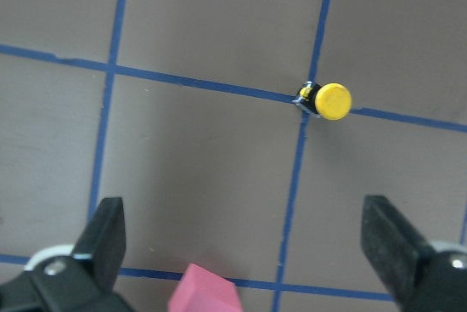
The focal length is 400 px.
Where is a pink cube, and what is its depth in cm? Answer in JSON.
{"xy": [202, 292], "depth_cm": 42.3}
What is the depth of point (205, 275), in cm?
47.0
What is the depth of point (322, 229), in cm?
50.3
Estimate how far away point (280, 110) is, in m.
0.486
